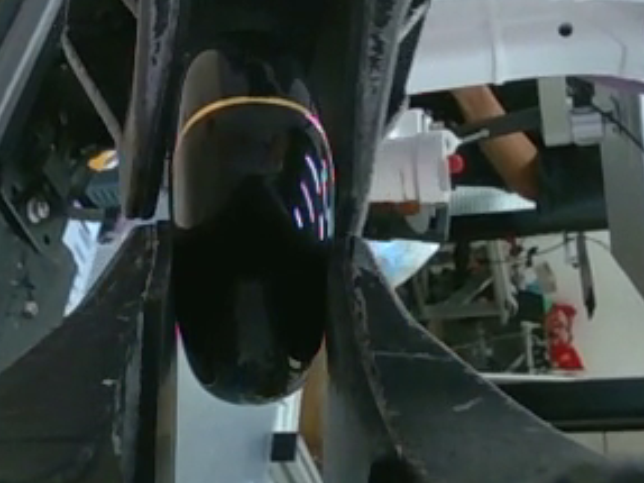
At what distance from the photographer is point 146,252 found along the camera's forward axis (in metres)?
0.13

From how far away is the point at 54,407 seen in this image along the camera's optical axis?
0.08 meters

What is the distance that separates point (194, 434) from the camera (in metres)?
0.75

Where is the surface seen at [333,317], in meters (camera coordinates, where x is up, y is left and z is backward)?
(-0.009, -0.001, -0.119)

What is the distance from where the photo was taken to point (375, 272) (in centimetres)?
12.3

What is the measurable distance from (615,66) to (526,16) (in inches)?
2.10

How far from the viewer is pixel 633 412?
4.57 meters

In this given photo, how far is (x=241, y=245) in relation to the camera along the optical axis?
0.13 metres

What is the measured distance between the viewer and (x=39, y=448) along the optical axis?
7.1cm

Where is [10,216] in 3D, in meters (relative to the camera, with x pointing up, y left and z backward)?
(0.013, 0.167, -0.508)

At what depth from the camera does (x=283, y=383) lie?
0.448 feet

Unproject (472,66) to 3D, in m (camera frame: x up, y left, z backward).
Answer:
(0.088, -0.075, -0.488)

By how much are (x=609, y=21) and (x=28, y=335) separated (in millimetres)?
339

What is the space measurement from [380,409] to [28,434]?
29 mm

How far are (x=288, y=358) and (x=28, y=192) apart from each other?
0.42 meters

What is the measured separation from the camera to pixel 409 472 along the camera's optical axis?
0.07 meters
